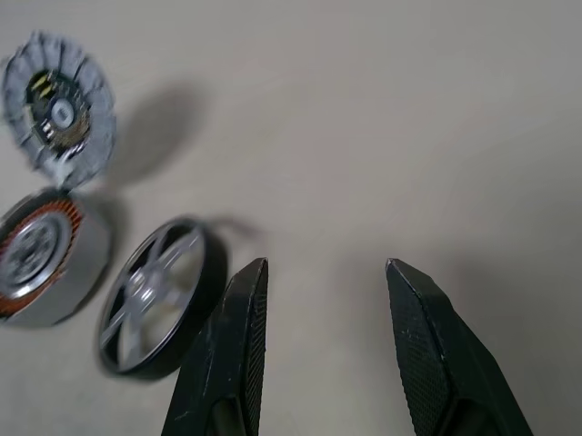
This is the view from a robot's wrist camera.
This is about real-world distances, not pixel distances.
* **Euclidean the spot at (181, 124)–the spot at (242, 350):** 20cm
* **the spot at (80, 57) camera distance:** 19cm
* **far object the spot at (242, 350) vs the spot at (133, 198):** the spot at (133, 198)
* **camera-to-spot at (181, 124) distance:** 24cm
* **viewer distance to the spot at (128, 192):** 23cm
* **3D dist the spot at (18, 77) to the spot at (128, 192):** 9cm
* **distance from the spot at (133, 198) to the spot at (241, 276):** 16cm
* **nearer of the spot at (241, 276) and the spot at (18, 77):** the spot at (241, 276)
